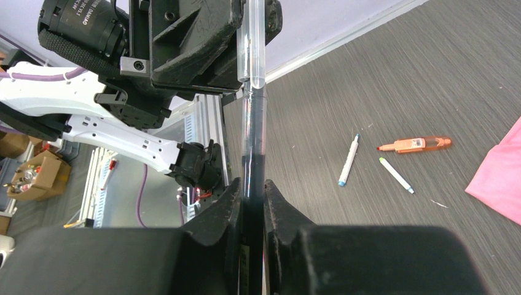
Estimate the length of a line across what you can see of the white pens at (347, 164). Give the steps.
Real size: about 11.2 cm
Edge pixels: (340, 186), (358, 134)
Size in the image = sqrt((358 - 340)^2 + (186 - 134)^2) = 55 px
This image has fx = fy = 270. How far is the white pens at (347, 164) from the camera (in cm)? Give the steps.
Distance from the camera = focal length * real size / size in the image = 270 * 11.2 / 55 = 55.0 cm
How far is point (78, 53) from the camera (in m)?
0.215
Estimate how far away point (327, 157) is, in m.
0.553
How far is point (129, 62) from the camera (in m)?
0.158
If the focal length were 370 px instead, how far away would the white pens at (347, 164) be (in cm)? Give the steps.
Distance from the camera = focal length * real size / size in the image = 370 * 11.2 / 55 = 75.3 cm
